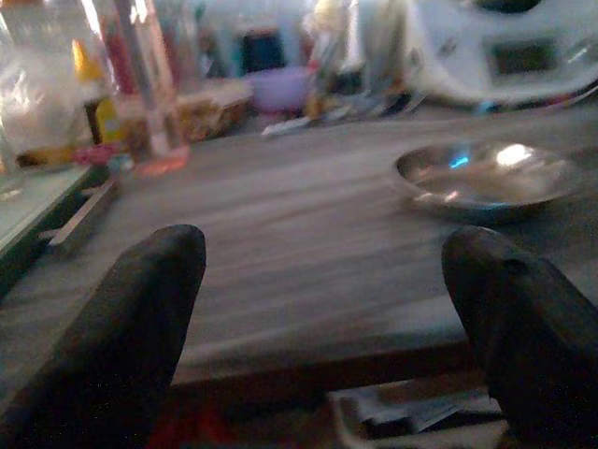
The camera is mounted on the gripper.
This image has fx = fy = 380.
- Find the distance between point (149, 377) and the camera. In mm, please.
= 69
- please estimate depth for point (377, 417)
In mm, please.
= 625
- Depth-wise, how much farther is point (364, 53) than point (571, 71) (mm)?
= 159
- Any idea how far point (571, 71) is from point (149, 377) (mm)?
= 663
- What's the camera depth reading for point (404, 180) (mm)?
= 297
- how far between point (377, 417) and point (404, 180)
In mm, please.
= 485
